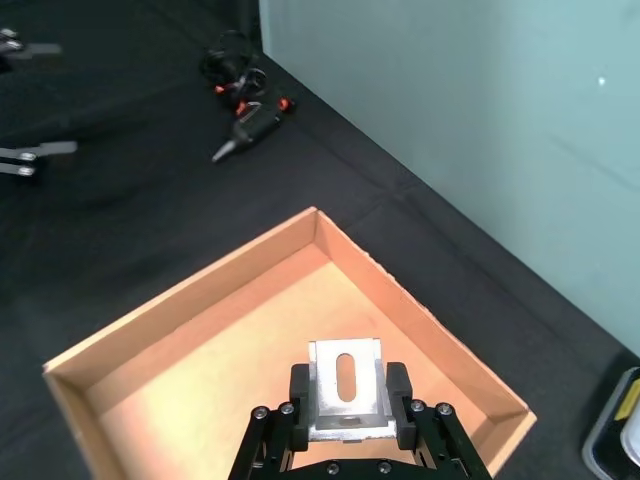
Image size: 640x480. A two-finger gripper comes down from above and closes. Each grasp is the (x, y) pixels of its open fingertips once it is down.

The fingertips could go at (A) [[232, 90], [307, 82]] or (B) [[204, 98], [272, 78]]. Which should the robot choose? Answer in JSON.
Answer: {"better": "B", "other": "finger_hits_object"}

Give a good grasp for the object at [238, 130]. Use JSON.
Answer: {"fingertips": [[208, 101], [293, 94]]}

